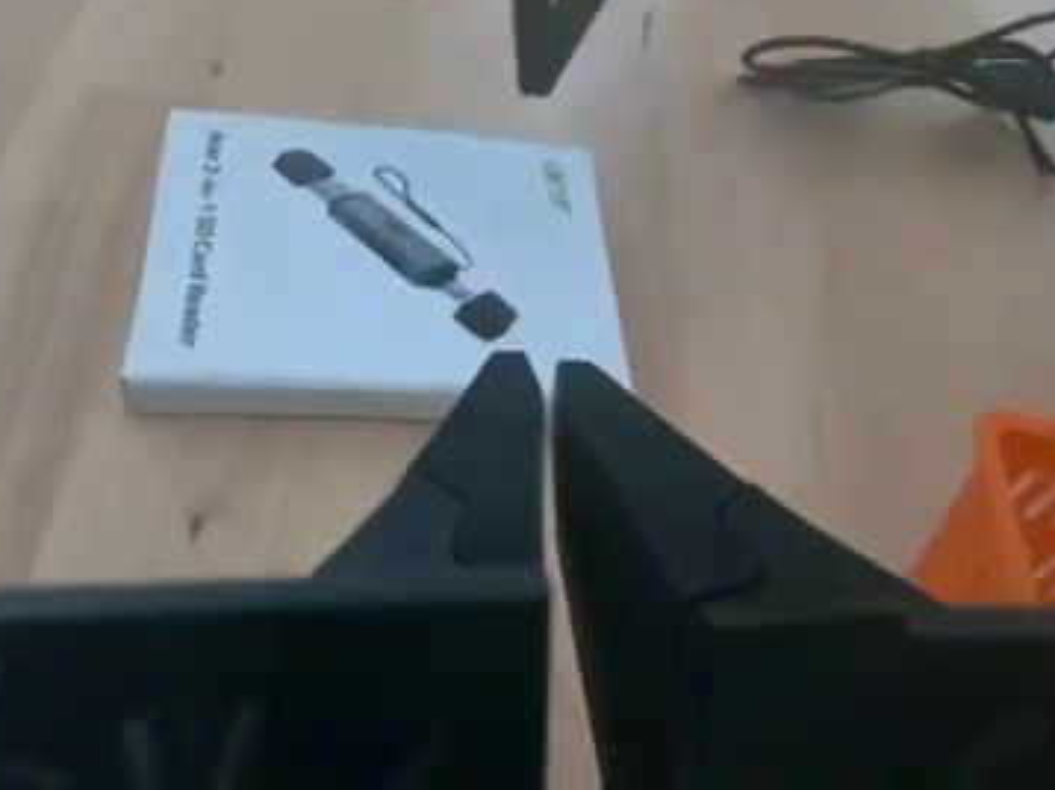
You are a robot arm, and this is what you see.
required jaw opening for the white box: 4.6 inches
